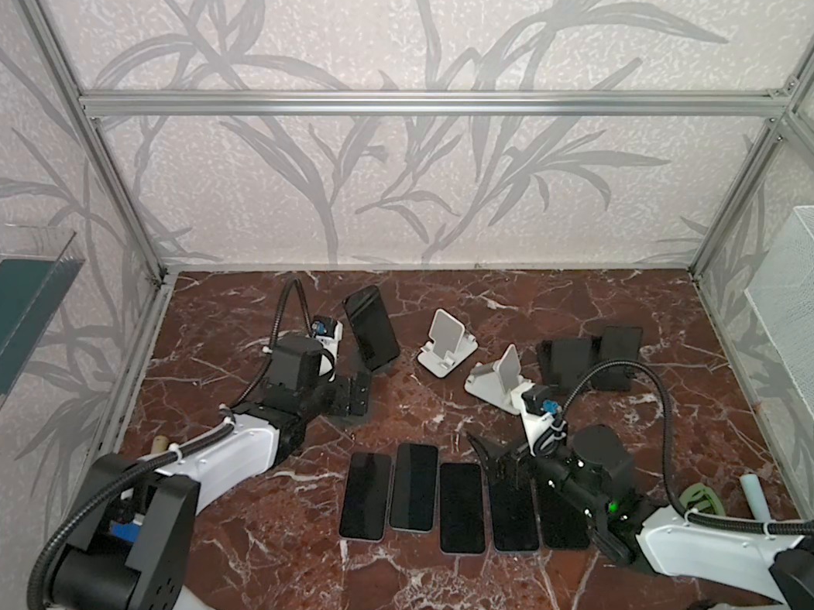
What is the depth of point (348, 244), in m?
1.251
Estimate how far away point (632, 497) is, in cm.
70.2
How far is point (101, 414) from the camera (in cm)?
107.9
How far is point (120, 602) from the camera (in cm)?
44.3
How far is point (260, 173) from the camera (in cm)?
110.6
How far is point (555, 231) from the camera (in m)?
1.231
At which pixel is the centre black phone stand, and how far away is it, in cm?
(564, 362), 100.5 cm
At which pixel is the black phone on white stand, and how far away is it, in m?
(416, 461), 0.964 m
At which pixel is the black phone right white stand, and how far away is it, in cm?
(561, 515), 74.0 cm
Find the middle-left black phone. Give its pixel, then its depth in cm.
(365, 473), 94.5 cm
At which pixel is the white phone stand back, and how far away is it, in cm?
(449, 344), 103.6 cm
